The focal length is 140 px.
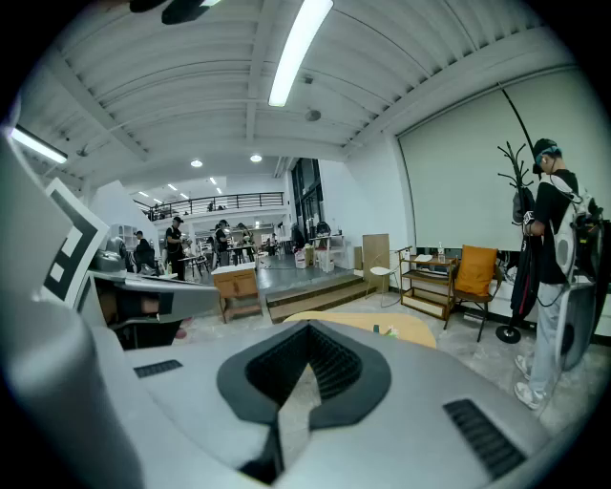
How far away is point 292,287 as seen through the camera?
2440 mm

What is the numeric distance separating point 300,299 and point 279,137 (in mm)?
2699

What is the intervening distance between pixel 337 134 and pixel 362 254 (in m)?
2.314

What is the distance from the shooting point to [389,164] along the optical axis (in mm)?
1867

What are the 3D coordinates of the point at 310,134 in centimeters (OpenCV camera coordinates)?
(4.5, -198.3, 210.8)

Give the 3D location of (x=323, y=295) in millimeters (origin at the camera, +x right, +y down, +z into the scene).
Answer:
(239, 745, 2230)

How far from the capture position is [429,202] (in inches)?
62.84

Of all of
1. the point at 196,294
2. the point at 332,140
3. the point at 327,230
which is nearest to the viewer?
the point at 196,294

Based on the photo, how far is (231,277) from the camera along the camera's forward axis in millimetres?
1753

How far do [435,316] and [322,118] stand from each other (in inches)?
120.48

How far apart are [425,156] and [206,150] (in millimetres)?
3188

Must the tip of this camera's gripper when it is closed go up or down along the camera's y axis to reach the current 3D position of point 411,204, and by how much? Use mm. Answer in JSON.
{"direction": "up", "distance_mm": 716}

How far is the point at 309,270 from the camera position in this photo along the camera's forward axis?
322.2 centimetres

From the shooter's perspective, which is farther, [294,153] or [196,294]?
[294,153]

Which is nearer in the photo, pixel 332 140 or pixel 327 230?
pixel 332 140

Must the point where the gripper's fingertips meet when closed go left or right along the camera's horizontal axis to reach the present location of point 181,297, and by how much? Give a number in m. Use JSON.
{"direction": "left", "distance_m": 0.101}

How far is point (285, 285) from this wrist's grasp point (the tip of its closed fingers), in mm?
2449

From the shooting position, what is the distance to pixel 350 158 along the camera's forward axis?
2.614m

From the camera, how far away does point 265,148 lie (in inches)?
79.74

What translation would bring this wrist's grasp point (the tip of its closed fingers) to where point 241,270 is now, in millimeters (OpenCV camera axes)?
(-881, 237, 1693)

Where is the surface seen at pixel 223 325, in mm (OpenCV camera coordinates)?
(-1148, 1040, 1670)

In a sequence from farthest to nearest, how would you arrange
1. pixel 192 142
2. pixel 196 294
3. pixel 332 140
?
pixel 332 140 > pixel 192 142 > pixel 196 294

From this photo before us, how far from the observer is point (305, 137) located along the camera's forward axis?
2180 millimetres

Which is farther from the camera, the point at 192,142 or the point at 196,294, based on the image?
the point at 192,142

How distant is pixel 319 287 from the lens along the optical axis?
93.63 inches

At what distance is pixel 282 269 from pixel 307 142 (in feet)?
9.538

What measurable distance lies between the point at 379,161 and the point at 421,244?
4.845 ft
